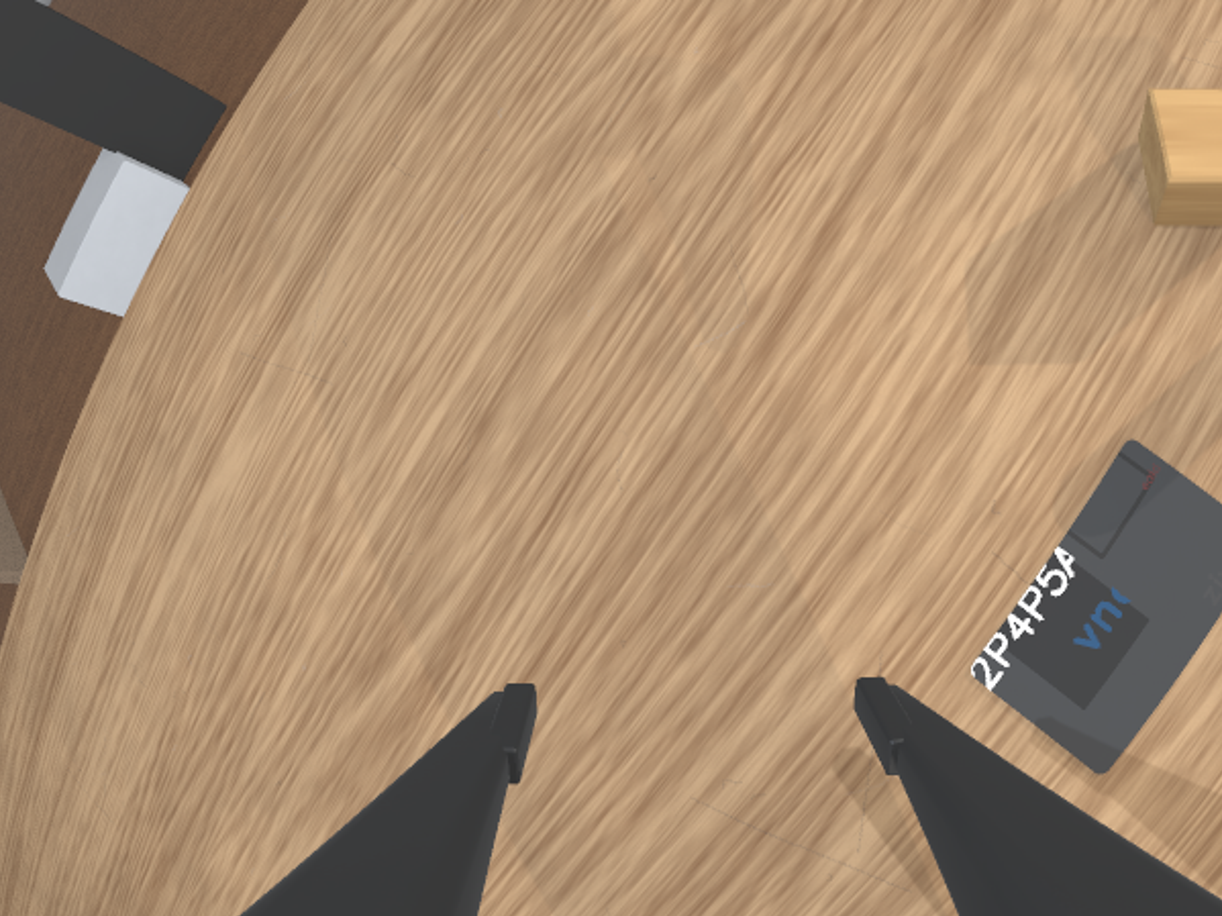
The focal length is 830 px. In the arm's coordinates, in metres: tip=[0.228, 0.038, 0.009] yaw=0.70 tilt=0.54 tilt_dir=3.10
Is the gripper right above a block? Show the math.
Block: at (1200, 156)
Where the gripper would land: (808, 661)
Gap right in the picture: about 0.134 m
Gap up in the picture: about 0.137 m
Picture right, in the arm's axes = (cos(yaw), sin(yaw)) = (cos(0.70), sin(0.70)) = (0.765, 0.644)
Picture up, in the arm's axes = (-sin(yaw), cos(yaw)) = (-0.644, 0.765)
Move = gap right * picture right + gap up * picture up = 0.134 * (0.765, 0.644) + 0.137 * (-0.644, 0.765) = (0.014, 0.191) m
Goal = tip + move = (0.228, 0.038) + (0.014, 0.191) = (0.242, 0.229) m
Length of the move = sqrt(0.014^2 + 0.191^2) = 0.192 m
Lined up (within 0.02 m)? 0.192 >= 0.02, so no
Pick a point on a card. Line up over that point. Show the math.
Card: at (1118, 606)
Where the gripper would land: (808, 661)
Gap right in the picture: about 0.096 m
Gap up in the picture: about 0.013 m
Picture right, in the arm's axes = (cos(yaw), sin(yaw)) = (cos(0.70), sin(0.70)) = (0.765, 0.644)
Picture up, in the arm's axes = (-sin(yaw), cos(yaw)) = (-0.644, 0.765)
Move = gap right * picture right + gap up * picture up = 0.096 * (0.765, 0.644) + 0.013 * (-0.644, 0.765) = (0.065, 0.072) m
Goal = tip + move = (0.228, 0.038) + (0.065, 0.072) = (0.293, 0.110) m
Length of the move = sqrt(0.065^2 + 0.072^2) = 0.097 m
Lined up already (within 0.02 m)? 0.097 >= 0.02, so no
